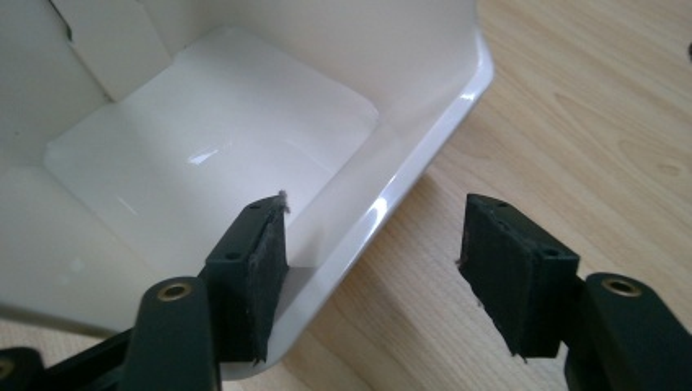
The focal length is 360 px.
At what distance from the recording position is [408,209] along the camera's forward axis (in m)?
0.158

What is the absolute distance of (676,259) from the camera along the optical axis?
0.485 feet

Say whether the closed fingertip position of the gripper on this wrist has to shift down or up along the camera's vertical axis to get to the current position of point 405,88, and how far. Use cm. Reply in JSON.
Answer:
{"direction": "up", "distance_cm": 5.9}

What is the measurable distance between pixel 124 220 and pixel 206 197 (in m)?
0.035

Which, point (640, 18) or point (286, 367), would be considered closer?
point (286, 367)

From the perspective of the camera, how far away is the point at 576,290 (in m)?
0.068

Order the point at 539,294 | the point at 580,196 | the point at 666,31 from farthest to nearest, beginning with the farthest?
the point at 666,31
the point at 580,196
the point at 539,294

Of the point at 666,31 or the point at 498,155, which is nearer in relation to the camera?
the point at 498,155

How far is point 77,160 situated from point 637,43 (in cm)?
31.4

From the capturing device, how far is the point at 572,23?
21.8 cm

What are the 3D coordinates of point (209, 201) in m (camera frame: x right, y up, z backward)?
(-0.060, -0.002, -0.159)

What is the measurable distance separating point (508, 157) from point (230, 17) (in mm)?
175

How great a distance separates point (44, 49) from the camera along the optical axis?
154mm

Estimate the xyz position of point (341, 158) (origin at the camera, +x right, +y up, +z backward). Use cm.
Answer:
(-0.1, 1.8, -17.1)

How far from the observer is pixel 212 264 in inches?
2.63

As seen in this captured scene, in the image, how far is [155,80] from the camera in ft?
0.623

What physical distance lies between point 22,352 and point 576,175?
19.9 cm

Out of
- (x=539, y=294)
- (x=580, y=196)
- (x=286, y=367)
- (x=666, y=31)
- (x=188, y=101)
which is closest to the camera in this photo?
(x=539, y=294)

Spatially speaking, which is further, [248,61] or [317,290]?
[248,61]

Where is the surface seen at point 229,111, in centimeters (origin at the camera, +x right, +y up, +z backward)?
(-5.9, 4.4, -18.2)

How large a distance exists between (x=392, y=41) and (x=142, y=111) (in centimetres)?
12.9

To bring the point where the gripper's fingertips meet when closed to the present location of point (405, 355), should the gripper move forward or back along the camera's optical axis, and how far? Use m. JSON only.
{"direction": "forward", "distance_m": 0.018}

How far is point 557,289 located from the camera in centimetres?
6.8

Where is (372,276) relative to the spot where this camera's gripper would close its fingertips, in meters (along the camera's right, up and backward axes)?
(0.002, -0.024, -0.031)

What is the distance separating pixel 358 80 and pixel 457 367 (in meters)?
0.138

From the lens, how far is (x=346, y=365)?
12.9 cm

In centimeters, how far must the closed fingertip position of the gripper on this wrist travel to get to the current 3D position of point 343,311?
4.5
